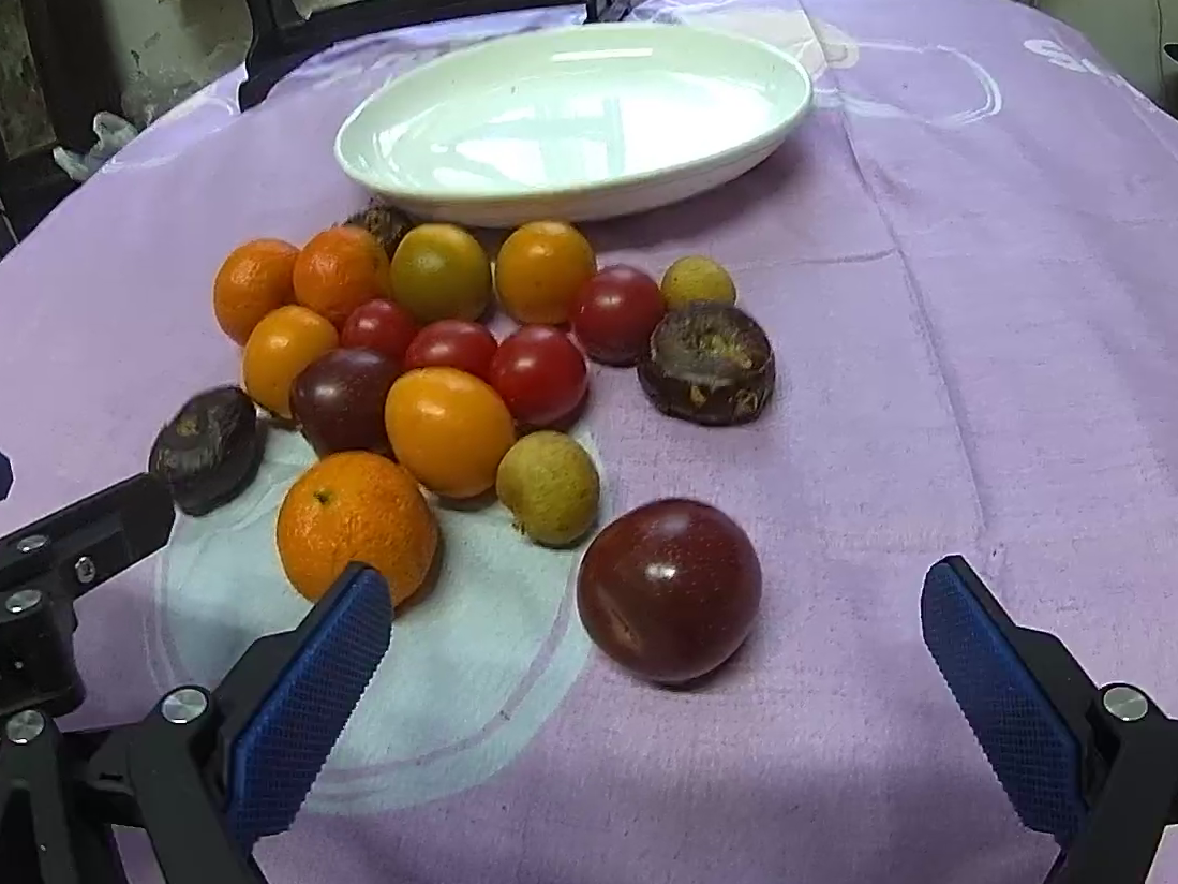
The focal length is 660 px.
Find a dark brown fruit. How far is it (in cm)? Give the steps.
Position in the image: (670, 585)
Endpoints: (607, 525), (733, 651)
Apparent size = sqrt((733 - 607)^2 + (651 - 525)^2) = 178 px
True size ≈ 3.8 cm
Depth = focal length * true size / apparent size = 660 * 3.8 / 178 = 14.1 cm
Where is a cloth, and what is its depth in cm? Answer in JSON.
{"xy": [1058, 362], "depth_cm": 20.6}
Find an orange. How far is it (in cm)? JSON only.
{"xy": [355, 507], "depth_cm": 14.8}
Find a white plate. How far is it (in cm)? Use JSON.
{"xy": [576, 120], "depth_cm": 36.0}
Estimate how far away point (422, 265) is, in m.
0.221
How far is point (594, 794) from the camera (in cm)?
12.6
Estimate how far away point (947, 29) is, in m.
0.449
